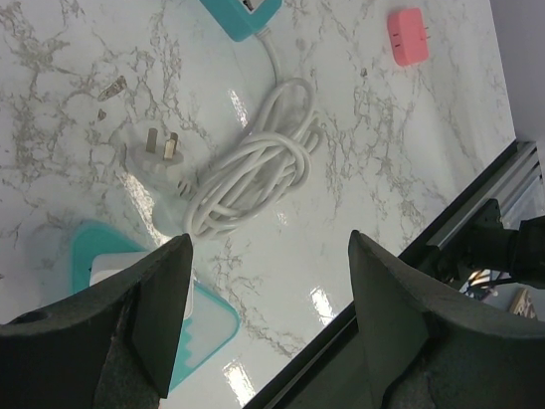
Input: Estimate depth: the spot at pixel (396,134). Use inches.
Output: 19.1 inches.
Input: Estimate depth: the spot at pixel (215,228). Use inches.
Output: 12.7 inches.
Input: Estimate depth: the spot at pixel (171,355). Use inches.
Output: 4.8 inches.
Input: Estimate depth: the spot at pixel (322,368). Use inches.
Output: 16.6 inches.
